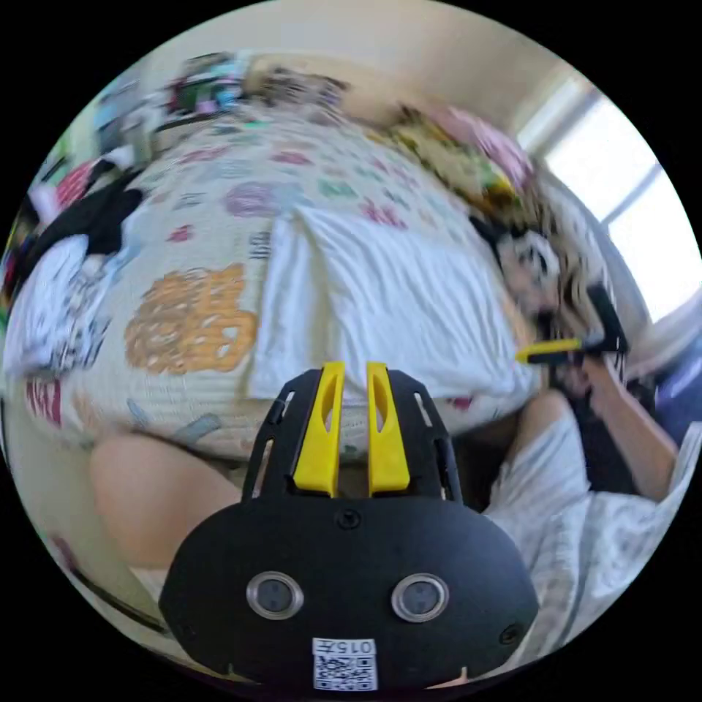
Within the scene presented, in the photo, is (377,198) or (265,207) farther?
(377,198)

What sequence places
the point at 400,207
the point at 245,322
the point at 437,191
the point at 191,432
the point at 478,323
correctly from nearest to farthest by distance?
the point at 191,432 < the point at 245,322 < the point at 478,323 < the point at 400,207 < the point at 437,191

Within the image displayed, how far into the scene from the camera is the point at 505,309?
18.70 inches

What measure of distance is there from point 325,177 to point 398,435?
0.620 meters

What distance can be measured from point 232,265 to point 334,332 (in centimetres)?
18.4

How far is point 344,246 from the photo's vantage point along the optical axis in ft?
0.994

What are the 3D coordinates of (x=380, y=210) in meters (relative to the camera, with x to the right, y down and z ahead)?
(0.061, -0.351, 0.412)

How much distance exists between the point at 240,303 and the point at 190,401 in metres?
0.136

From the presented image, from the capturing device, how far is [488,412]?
1.213 ft

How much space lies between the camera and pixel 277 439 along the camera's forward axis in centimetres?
7.4

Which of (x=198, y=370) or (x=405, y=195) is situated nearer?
(x=198, y=370)

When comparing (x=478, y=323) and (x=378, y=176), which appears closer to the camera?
(x=478, y=323)

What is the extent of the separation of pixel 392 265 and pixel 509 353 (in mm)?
342

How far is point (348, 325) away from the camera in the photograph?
272 millimetres

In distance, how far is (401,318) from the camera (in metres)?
0.318

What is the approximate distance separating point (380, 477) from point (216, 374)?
0.211 m

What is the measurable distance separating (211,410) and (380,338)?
233mm

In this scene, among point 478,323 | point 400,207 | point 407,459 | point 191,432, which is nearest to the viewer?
point 407,459

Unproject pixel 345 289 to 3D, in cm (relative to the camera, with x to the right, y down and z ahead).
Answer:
(-1.4, -10.1, 29.1)

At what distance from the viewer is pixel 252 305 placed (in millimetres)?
241

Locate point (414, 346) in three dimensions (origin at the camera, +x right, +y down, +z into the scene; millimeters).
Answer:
(92, -18, 306)

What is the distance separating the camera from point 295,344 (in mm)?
242

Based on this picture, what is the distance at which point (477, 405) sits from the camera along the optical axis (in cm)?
34.7
